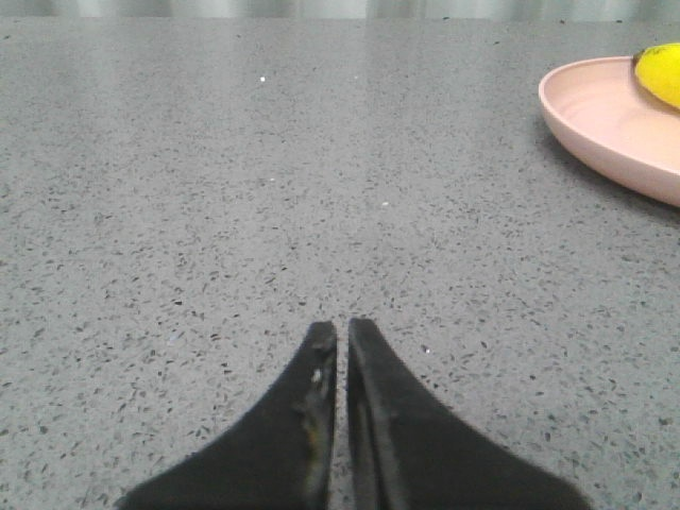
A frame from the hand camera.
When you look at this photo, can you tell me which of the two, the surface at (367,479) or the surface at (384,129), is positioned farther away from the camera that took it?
The surface at (384,129) is further.
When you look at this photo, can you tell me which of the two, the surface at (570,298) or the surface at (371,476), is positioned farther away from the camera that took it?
The surface at (570,298) is further.
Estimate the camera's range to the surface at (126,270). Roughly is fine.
Depth: 21cm.
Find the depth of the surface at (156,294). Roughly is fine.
Its depth is about 20cm.
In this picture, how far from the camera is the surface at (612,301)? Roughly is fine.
Maybe 20cm.
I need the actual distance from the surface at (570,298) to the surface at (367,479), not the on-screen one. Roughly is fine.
I get 15cm.
